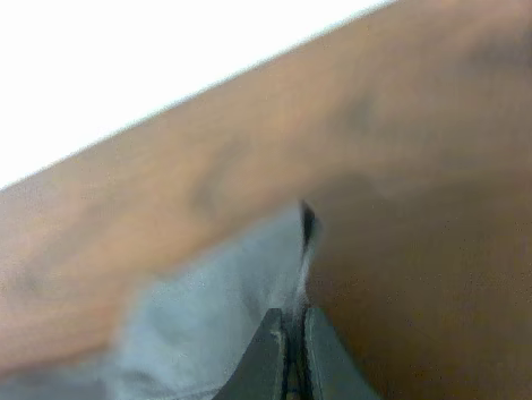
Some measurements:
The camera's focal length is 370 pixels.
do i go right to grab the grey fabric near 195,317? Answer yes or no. No
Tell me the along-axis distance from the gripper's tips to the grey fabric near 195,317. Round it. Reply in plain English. 3 inches along the approach axis.
